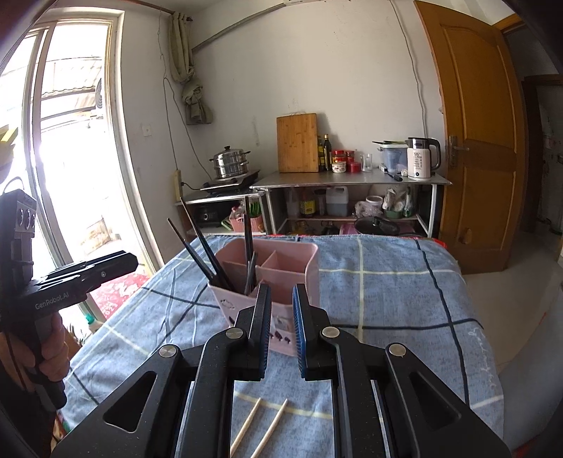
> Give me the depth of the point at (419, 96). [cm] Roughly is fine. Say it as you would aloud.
One hundred seven centimetres
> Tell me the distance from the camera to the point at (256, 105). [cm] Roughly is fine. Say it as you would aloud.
One hundred forty-seven centimetres
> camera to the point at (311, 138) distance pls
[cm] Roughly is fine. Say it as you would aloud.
One hundred forty-two centimetres
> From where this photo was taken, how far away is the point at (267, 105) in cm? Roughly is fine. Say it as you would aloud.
One hundred forty-five centimetres
